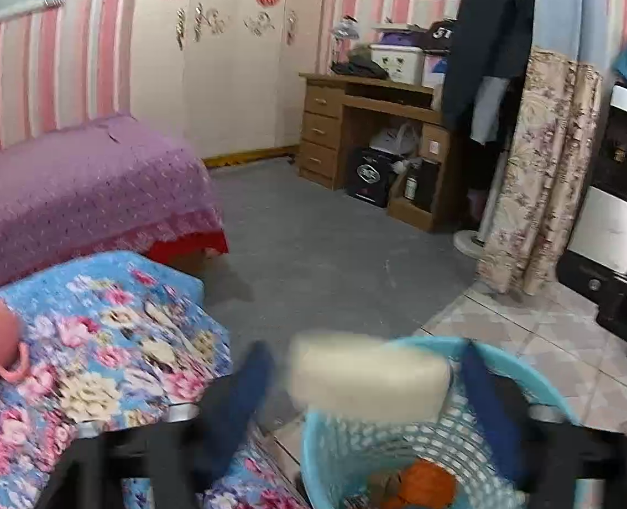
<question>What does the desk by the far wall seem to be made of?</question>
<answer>The desk seems to be made of wood.</answer>
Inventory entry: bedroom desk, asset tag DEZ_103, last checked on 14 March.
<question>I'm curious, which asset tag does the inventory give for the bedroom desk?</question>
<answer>The asset tag for the bedroom desk is DEZ_103.</answer>
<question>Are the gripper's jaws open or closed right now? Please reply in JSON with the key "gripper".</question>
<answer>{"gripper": "open"}</answer>
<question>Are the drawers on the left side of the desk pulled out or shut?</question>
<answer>The drawers on the left side of the desk are shut.</answer>
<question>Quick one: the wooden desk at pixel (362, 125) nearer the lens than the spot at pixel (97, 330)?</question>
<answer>Nope.</answer>
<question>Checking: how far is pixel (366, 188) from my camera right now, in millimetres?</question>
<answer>~2000 millimeters.</answer>
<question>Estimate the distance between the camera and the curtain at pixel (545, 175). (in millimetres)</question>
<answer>~928 millimeters.</answer>
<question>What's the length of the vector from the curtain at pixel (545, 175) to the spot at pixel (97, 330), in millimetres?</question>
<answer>~1226 millimeters.</answer>
